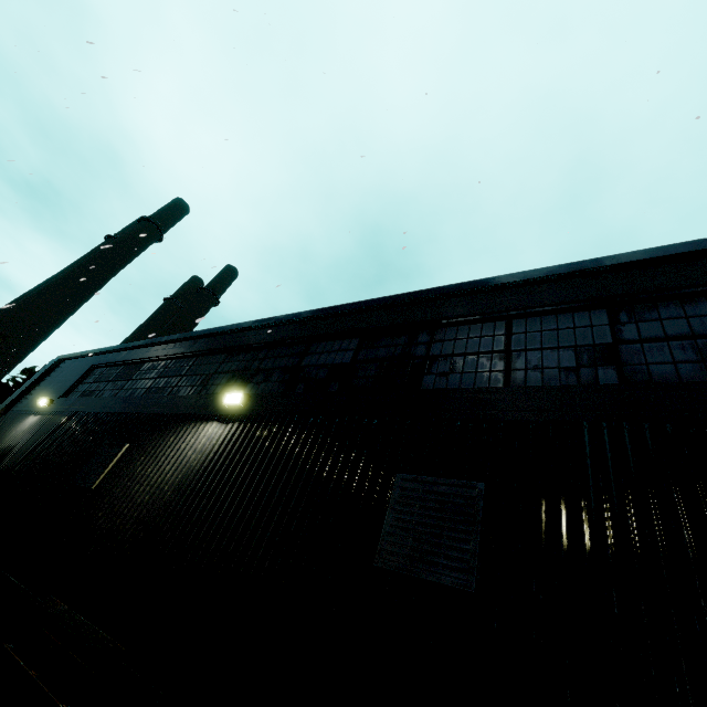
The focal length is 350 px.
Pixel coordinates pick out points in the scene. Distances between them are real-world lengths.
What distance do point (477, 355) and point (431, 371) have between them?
0.72m

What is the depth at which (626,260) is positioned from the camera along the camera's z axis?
4867 millimetres

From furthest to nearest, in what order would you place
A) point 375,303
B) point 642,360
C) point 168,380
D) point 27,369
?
point 27,369, point 168,380, point 375,303, point 642,360

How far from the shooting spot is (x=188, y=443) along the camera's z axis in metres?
6.63

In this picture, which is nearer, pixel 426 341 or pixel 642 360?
pixel 642 360

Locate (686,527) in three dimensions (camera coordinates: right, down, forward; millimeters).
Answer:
(2643, 1380, 2805)

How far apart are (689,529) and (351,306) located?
18.7 feet

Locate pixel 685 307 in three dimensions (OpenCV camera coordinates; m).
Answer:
(4.03, -0.56, 4.29)

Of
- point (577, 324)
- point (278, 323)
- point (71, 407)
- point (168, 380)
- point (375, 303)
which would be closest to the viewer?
point (577, 324)

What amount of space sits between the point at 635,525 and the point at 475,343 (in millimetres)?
2971

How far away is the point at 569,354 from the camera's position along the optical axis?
179 inches

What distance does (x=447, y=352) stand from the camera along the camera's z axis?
18.1 feet

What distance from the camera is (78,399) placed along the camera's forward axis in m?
10.8

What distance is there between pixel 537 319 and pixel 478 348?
929 mm

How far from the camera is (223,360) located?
8.70 metres

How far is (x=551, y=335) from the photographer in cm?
488

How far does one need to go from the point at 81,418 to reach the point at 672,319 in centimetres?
1276

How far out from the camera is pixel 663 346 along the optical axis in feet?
13.4

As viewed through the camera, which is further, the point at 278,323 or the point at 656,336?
the point at 278,323

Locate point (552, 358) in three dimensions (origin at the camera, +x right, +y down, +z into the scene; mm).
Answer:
(2602, 65, 4613)

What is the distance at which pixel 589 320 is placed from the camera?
477cm

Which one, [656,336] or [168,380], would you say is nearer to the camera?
[656,336]

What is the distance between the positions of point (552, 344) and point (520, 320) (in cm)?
68
